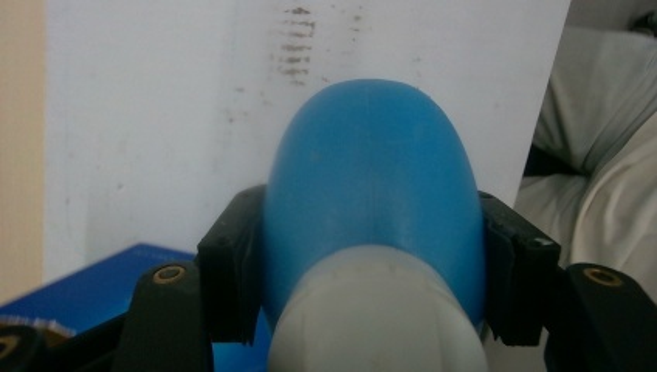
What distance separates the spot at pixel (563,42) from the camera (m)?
Roughly 0.408 metres.

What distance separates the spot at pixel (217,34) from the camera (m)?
Roughly 0.330 metres.

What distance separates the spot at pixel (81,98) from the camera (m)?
Roughly 0.357 metres.

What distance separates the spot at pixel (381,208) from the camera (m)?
Roughly 0.077 metres.

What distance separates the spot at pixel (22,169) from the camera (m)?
Roughly 0.380 metres.

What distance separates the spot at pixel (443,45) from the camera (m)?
Roughly 0.310 metres.

